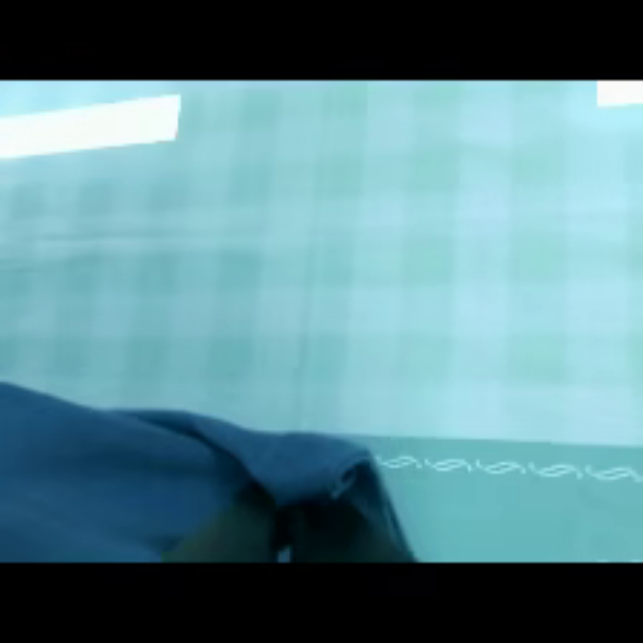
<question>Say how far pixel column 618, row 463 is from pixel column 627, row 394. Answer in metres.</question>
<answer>0.047 metres</answer>
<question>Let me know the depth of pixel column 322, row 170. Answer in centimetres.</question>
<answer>55.5 centimetres</answer>
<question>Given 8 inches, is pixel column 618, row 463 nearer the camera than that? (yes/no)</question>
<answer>no</answer>
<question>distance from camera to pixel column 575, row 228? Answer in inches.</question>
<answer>18.9 inches</answer>
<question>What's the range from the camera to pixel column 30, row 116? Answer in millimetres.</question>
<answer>663 millimetres</answer>
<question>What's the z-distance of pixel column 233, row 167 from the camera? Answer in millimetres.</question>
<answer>578 millimetres</answer>
